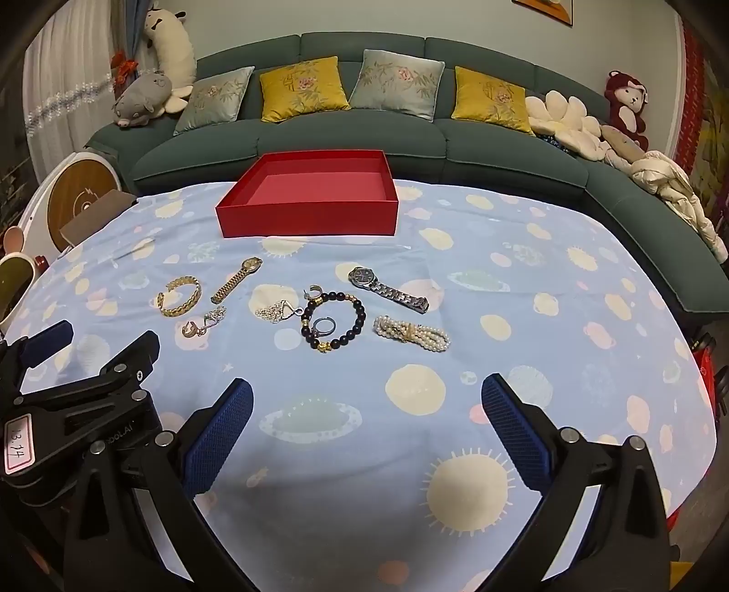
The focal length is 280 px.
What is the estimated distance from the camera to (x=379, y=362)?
0.230 m

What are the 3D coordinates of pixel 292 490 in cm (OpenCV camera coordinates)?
(-4.9, 13.1, 15.1)

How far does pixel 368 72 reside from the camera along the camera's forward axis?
1077 millimetres

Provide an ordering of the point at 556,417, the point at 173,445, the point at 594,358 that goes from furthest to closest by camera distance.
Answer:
the point at 594,358
the point at 556,417
the point at 173,445

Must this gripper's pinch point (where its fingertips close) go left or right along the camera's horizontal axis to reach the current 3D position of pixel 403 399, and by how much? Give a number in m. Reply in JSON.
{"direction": "right", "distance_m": 0.028}

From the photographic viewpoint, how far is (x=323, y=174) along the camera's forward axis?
1.697 ft

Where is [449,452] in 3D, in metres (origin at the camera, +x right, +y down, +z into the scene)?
(0.060, 0.113, 0.172)

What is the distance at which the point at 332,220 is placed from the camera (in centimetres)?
34.5

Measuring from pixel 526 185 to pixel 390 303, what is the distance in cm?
100.0

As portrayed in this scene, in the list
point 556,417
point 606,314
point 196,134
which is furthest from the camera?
point 196,134

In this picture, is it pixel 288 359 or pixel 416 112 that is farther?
pixel 416 112

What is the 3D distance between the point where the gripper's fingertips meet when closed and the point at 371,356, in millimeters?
105

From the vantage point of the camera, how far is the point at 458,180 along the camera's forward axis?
976 mm

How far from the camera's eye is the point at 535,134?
1039mm

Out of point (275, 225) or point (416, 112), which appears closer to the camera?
point (275, 225)

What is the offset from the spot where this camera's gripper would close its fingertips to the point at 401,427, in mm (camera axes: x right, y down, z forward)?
(25, 60, 59)

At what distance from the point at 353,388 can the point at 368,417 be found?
27mm

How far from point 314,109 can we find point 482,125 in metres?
0.767

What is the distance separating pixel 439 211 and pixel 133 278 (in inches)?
18.48

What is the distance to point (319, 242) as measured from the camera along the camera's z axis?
1.107 ft

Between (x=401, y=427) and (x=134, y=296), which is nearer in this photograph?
(x=401, y=427)

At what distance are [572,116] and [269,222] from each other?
1.762 metres

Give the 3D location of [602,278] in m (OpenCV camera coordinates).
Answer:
(0.367, -0.027, 0.319)

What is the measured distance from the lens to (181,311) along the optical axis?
258mm

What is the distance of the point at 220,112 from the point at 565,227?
1.508m

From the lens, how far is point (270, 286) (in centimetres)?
29.0

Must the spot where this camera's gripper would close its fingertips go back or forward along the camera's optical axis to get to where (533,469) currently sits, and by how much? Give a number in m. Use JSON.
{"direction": "back", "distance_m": 0.069}
